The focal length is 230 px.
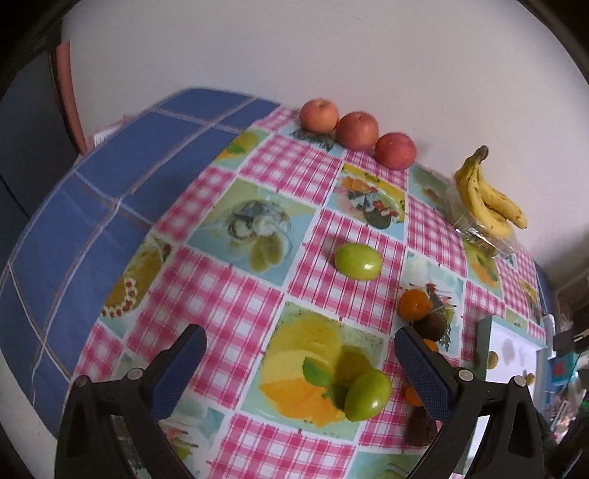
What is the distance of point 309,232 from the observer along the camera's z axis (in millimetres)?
259

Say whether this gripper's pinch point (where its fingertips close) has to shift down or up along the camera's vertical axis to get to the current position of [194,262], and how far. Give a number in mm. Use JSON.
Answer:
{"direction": "up", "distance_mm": 32}

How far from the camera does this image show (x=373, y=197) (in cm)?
30.6

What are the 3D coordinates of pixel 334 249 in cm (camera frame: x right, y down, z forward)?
(4.1, -1.1, 25.6)

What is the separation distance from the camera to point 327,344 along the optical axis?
0.204 meters

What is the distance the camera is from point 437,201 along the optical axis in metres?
0.358

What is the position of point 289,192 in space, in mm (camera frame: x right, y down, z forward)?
(-11, -85, 280)

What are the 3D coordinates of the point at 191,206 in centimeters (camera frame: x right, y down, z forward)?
(-12.8, -6.3, 24.4)

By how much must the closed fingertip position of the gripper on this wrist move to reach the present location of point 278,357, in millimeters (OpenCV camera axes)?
(-18, 53, 60)

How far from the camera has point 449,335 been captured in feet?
0.766

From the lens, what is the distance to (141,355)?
0.523ft

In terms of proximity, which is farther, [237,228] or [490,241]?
[490,241]

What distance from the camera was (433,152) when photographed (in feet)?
1.231

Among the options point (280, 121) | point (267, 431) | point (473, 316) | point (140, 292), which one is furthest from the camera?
point (280, 121)

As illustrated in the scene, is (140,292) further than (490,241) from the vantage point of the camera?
No

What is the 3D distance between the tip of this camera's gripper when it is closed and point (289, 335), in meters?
0.080

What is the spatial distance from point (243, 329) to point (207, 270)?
0.227 feet

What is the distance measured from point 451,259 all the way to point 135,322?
0.411 metres

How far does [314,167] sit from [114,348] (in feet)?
1.111

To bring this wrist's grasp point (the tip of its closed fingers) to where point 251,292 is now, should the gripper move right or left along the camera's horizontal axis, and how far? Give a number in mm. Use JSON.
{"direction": "left", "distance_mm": 44}

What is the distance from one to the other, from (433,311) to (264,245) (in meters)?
0.223

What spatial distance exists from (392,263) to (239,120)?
0.354 meters

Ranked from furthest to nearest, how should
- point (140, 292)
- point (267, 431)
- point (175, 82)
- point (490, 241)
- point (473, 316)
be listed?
point (175, 82) > point (490, 241) > point (473, 316) > point (140, 292) > point (267, 431)

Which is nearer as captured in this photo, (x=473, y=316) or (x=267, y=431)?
(x=267, y=431)

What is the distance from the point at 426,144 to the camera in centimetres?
37.0

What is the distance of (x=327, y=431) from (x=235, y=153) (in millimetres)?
362

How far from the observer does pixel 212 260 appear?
0.219 m
